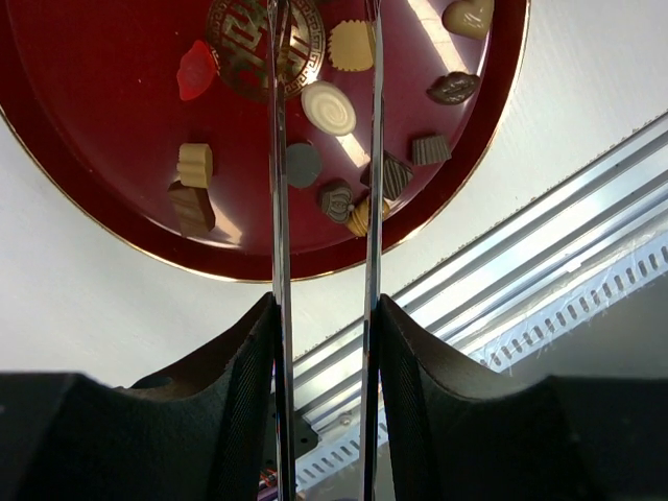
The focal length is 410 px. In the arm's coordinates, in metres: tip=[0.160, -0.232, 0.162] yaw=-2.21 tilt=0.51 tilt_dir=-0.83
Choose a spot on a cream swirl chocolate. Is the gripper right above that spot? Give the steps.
Cream swirl chocolate: at (328, 108)
Spot straight below the gripper: (304, 201)
Error right in the image ~ 0.015 m
Error up in the image ~ 0.062 m
Image right, in the arm's axes = (cos(yaw), sin(yaw)) = (cos(-2.21), sin(-2.21)) = (-0.597, -0.803)
Image up, in the arm's axes = (-sin(yaw), cos(yaw)) = (0.803, -0.597)
Move = error right * image right + error up * image up = 0.015 * (-0.597, -0.803) + 0.062 * (0.803, -0.597) = (0.041, -0.049) m
New position = tip + move = (0.160, -0.232) + (0.041, -0.049) = (0.201, -0.281) m
Length of the move = sqrt(0.041**2 + (-0.049)**2) = 0.064 m
Lined up (within 0.02 m)? 0.064 >= 0.02, so no
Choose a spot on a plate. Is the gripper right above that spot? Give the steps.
Plate: at (103, 224)
Spot straight below the gripper: (304, 201)
Error right in the image ~ -0.125 m
Error up in the image ~ -0.006 m
Image right, in the arm's axes = (cos(yaw), sin(yaw)) = (cos(-2.21), sin(-2.21)) = (-0.597, -0.803)
Image up, in the arm's axes = (-sin(yaw), cos(yaw)) = (0.803, -0.597)
Move = error right * image right + error up * image up = -0.125 * (-0.597, -0.803) + (-0.006) * (0.803, -0.597) = (0.070, 0.104) m
New position = tip + move = (0.160, -0.232) + (0.070, 0.104) = (0.230, -0.128) m
Length of the move = sqrt(0.070**2 + 0.104**2) = 0.125 m
Lined up (within 0.02 m)? 0.125 >= 0.02, so no
